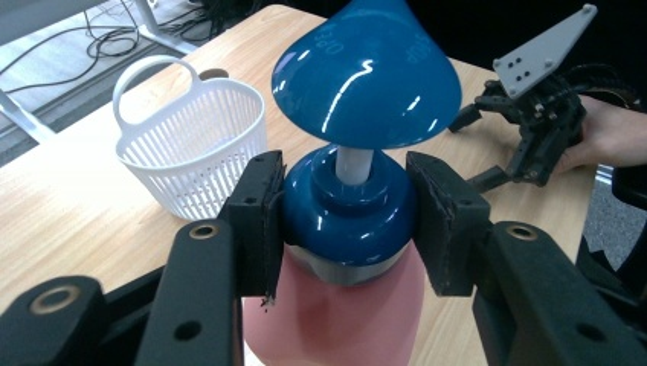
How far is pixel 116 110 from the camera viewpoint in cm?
28.5

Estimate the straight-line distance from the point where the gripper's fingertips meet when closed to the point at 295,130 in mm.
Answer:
331

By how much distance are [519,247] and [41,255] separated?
423mm

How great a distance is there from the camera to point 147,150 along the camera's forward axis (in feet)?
1.067

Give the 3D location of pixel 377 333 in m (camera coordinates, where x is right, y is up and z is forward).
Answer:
(0.015, -0.041, 0.091)

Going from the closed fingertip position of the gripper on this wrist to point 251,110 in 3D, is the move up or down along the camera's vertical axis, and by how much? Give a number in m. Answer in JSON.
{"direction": "up", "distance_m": 0.080}

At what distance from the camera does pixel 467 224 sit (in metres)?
0.074

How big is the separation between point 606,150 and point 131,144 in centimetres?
44.3

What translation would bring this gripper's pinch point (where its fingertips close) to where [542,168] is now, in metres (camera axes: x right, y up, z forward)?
(0.193, 0.016, 0.193)

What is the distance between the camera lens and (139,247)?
33.4 cm

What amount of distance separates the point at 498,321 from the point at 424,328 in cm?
24.4

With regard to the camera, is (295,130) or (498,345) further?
(295,130)

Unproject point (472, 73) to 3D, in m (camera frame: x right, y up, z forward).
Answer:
(0.224, 0.165, 0.497)

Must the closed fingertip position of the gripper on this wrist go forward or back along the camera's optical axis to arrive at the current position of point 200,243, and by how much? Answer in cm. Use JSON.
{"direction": "back", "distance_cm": 4.5}

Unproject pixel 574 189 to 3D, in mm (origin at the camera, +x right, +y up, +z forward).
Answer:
(280, -7, 367)

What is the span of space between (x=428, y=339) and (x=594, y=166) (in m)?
0.294

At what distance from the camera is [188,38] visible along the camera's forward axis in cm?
178.0

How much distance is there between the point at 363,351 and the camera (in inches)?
3.61

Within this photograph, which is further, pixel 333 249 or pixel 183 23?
pixel 183 23

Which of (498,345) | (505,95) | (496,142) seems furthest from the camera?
(496,142)

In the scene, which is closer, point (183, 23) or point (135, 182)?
point (135, 182)

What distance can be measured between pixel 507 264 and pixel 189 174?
268 mm

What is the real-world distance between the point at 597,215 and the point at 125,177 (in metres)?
1.323

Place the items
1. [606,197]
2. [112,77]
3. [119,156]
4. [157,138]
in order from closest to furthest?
[119,156], [157,138], [606,197], [112,77]

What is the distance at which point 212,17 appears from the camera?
1790 mm

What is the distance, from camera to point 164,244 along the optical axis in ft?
1.100

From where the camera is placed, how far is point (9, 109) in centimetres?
138.4
